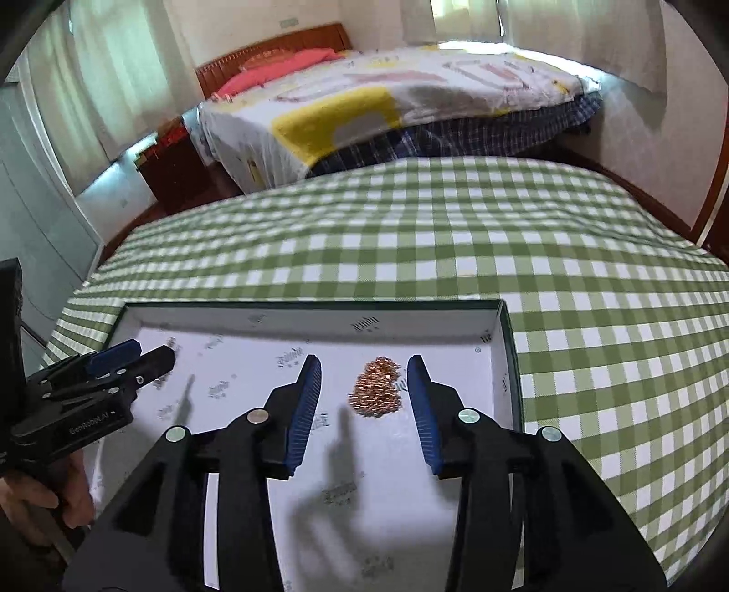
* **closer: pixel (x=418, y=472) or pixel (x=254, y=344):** Pixel (x=418, y=472).
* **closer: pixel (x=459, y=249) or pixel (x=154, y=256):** Pixel (x=459, y=249).
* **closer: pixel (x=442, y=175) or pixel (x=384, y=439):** Pixel (x=384, y=439).
